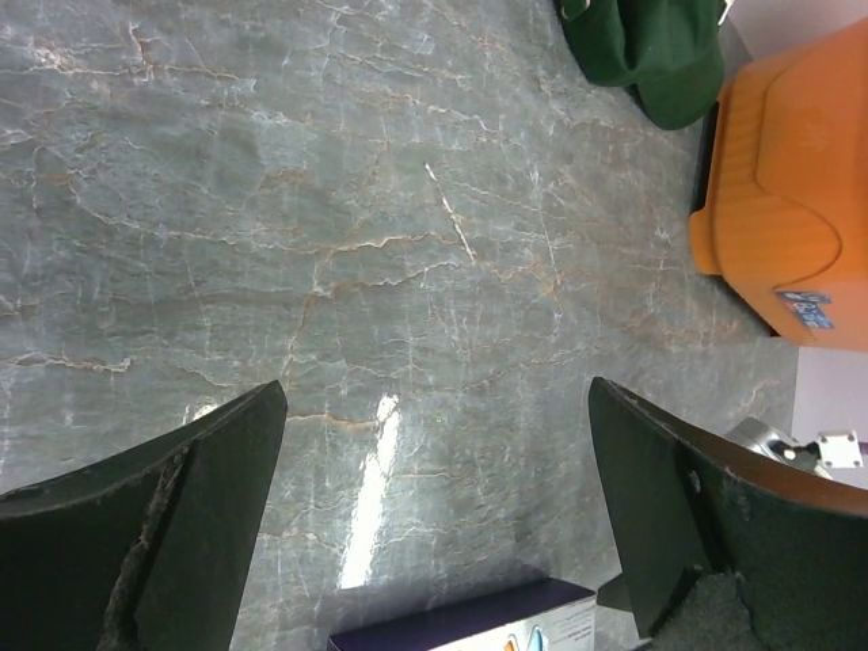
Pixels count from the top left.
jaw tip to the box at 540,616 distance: 23.7 centimetres
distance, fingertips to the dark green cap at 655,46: 35.1 centimetres
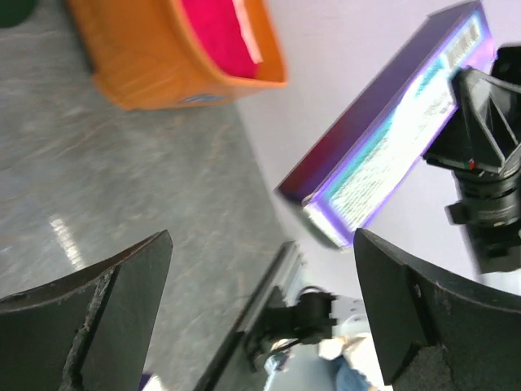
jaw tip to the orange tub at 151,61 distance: 31.5 centimetres
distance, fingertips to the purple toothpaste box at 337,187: 5.4 centimetres
